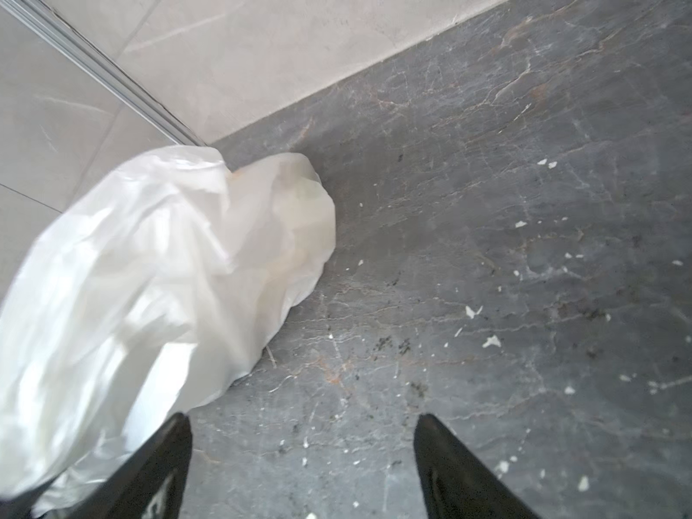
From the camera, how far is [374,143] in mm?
383

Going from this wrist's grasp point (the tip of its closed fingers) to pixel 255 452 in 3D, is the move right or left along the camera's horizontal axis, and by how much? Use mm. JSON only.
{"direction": "left", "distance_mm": 81}

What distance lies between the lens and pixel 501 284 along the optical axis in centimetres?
24.5

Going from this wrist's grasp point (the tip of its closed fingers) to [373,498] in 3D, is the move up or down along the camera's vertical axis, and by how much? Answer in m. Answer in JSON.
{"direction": "down", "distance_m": 0.121}

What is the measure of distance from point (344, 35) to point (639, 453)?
501mm

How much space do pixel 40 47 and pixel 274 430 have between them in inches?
29.75

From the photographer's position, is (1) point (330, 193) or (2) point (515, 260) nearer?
(2) point (515, 260)

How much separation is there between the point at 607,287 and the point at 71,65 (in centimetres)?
86.0

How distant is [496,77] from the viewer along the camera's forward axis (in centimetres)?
32.6

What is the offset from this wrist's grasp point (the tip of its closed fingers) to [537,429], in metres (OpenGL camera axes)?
(0.133, -0.049, -0.109)

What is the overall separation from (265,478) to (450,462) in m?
0.276

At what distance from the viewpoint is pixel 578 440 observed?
0.632 feet

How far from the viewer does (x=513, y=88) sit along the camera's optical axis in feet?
1.016

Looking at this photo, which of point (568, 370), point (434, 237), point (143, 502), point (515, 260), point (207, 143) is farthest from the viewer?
point (207, 143)

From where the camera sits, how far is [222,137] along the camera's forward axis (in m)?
0.665

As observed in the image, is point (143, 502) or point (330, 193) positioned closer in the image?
point (143, 502)

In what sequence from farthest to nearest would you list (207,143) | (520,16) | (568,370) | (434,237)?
(207,143) → (520,16) → (434,237) → (568,370)

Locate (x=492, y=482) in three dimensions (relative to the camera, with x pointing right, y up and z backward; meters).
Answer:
(0.031, -0.045, -0.068)

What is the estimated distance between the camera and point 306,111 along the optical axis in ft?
1.654

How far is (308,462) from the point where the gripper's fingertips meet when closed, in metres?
0.212

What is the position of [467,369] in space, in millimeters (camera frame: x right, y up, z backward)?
(88, -77, -233)

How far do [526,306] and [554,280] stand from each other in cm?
2.4

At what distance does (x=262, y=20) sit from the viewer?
42.5 centimetres

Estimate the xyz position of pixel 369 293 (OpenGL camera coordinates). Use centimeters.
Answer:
(2.0, -3.2, -30.0)

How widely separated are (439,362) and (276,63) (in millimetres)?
495

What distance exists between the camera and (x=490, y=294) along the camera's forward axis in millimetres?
247
